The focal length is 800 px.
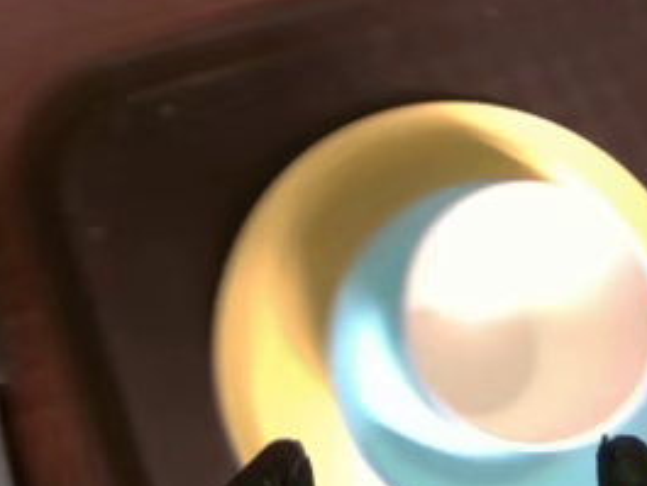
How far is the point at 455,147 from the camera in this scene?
316 mm

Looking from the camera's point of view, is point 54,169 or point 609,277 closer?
point 609,277

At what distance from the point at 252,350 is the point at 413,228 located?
8.4 cm

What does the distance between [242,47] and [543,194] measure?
15.4cm

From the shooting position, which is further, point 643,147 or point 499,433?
point 643,147

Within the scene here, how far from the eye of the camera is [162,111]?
0.325m

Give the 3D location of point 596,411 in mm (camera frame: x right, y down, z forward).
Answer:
(77, 48, 217)

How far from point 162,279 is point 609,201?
17.6cm

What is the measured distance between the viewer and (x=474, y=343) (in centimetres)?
22.2

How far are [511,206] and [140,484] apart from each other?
0.523ft

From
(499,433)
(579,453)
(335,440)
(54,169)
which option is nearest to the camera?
(499,433)

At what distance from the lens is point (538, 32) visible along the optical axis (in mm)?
345

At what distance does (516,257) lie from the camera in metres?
0.229

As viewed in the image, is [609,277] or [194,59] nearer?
[609,277]

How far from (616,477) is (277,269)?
8.43 inches

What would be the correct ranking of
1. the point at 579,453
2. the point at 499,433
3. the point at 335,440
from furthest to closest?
the point at 335,440 → the point at 579,453 → the point at 499,433

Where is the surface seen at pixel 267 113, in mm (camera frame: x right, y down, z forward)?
(-22, -53, 327)

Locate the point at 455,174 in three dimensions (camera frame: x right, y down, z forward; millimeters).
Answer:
(54, -28, 320)

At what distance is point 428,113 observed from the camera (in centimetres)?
30.9

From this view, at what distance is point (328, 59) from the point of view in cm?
33.5

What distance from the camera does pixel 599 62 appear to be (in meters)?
0.343

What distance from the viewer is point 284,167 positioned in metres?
0.321

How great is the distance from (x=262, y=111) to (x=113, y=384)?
0.387 ft
